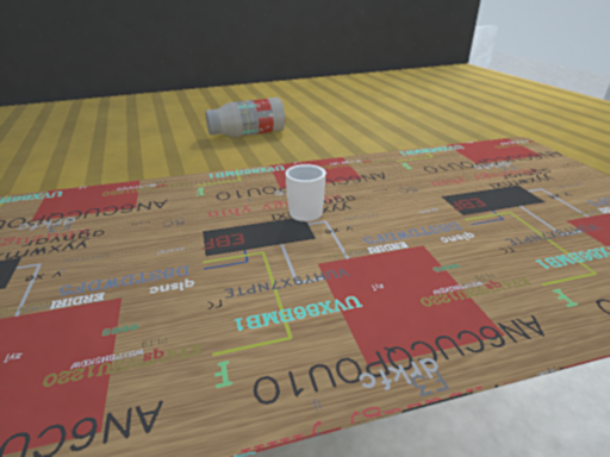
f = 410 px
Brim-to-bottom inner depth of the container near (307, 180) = 3.4 centimeters
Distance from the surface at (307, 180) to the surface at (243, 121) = 21.5 centimeters
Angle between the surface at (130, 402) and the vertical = 90°
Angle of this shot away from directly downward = 58°
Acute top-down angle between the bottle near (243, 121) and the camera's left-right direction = 22°
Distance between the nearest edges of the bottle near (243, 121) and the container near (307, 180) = 18.4 centimeters
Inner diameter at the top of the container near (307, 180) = 2.8 centimeters
